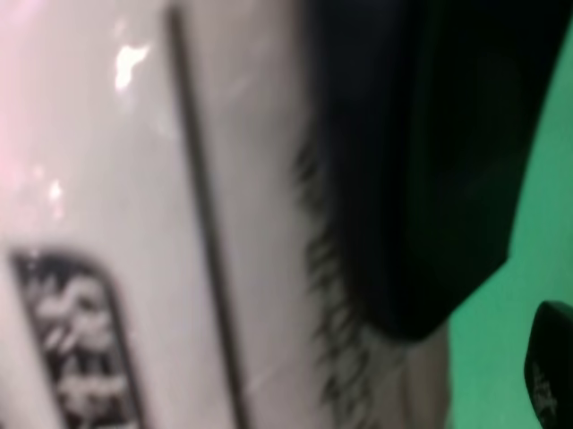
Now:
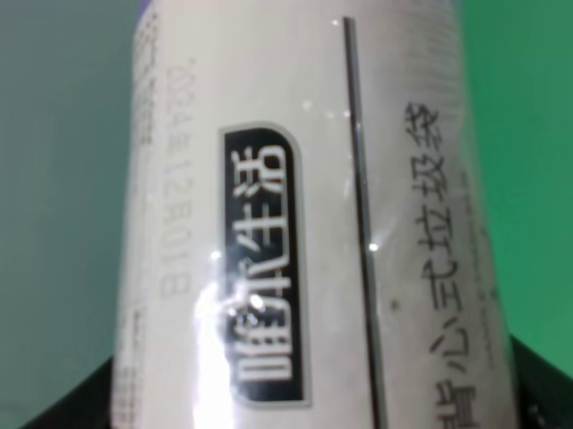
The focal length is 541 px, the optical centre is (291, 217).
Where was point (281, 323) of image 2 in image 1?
moved
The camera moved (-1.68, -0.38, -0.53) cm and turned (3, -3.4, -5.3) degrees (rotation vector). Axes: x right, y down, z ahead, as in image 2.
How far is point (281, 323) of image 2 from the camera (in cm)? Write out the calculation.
Match in image 1: it moved, so can't triangulate
Depth by eye ≈ 7.1 cm
